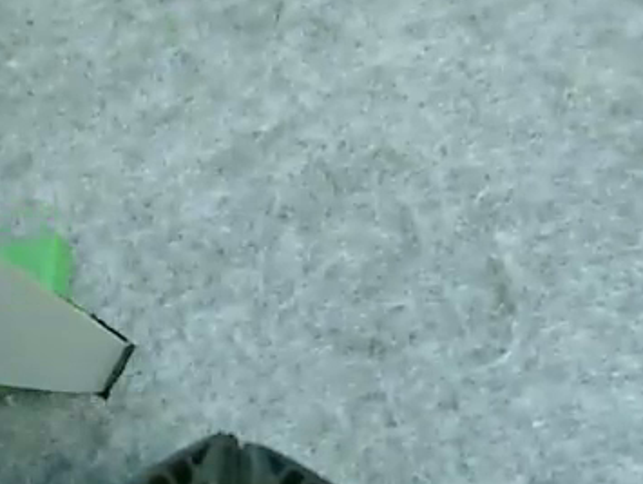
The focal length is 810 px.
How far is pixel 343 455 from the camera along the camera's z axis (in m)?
0.165

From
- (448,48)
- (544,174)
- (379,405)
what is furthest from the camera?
(448,48)

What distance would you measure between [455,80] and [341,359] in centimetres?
8.0

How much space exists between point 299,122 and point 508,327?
2.92 inches

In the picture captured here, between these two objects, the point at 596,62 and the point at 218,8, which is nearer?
the point at 596,62

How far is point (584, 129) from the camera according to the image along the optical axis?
0.199 metres

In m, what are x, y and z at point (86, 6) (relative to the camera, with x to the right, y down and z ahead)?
(-0.067, -0.067, 0.237)

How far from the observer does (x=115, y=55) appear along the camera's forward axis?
0.743ft

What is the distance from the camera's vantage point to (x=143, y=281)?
0.190 m

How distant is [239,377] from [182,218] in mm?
45

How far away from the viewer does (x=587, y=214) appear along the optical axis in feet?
0.614

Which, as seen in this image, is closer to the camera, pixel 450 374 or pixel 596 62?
pixel 450 374

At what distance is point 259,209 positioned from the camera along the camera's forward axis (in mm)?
197

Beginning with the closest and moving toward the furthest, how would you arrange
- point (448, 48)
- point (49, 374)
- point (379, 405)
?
point (49, 374), point (379, 405), point (448, 48)

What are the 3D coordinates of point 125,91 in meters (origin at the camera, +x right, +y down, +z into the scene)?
(-0.052, -0.040, 0.219)

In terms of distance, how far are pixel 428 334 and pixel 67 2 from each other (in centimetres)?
14.5

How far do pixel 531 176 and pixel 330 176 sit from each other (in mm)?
47

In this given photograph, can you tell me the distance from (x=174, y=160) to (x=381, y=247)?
0.190 ft

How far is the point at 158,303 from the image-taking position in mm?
187

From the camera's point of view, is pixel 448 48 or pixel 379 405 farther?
pixel 448 48

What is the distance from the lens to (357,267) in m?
0.187

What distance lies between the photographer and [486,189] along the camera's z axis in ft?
0.635

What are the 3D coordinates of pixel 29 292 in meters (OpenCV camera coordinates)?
(-0.051, 0.009, 0.142)
